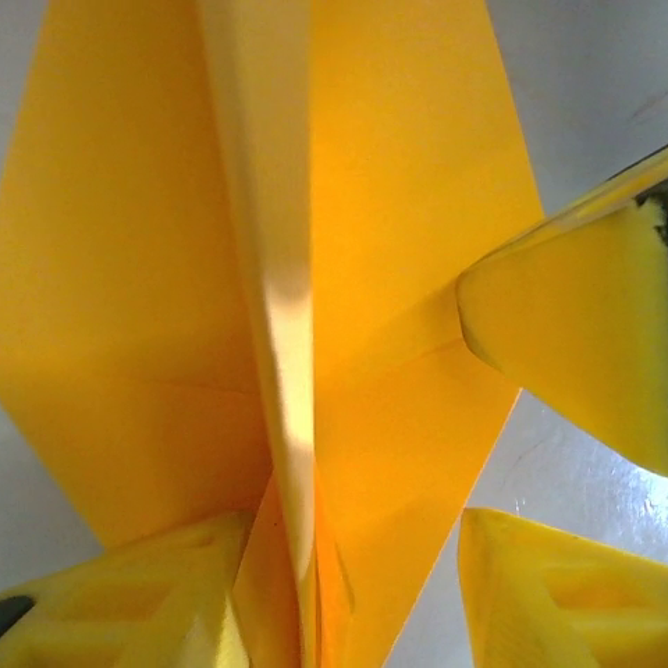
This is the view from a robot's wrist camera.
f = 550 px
**Approach-axis distance from fingertips to the paper seen at (377, 209), please.
Options: 6 cm | 4 cm**
4 cm

**Tell me if the tool tip is pointed at the paper seen at (377, 209) with no more than 3 cm of miss.
Options: No | Yes**
No

